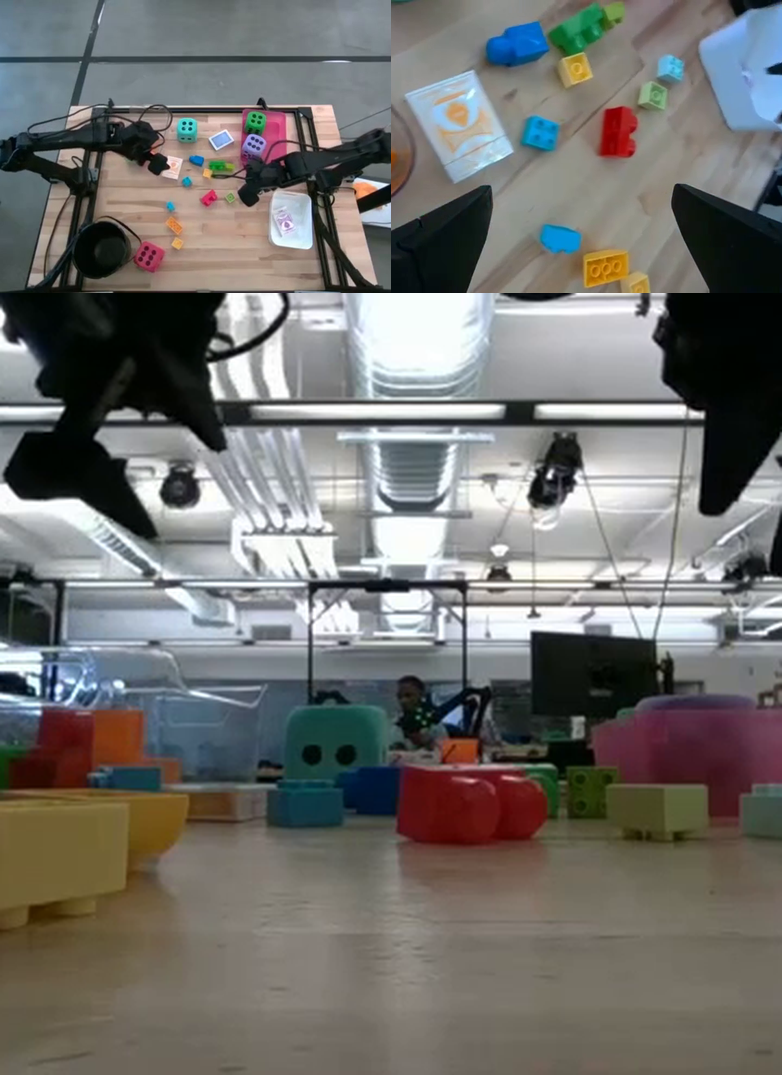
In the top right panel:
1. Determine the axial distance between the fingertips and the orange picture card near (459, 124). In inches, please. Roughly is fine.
~6 inches.
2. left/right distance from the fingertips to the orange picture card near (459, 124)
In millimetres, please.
Left by 106 millimetres.
